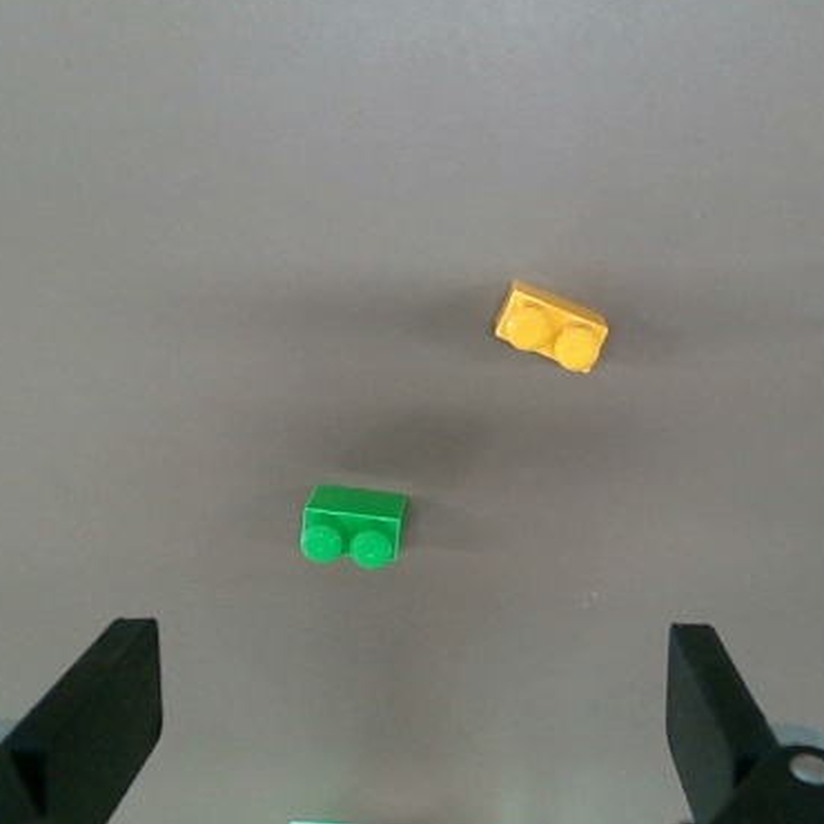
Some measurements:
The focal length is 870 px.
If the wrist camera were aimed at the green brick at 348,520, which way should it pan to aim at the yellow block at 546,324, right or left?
Right.
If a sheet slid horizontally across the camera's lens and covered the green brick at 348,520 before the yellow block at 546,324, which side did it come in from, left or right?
Left.
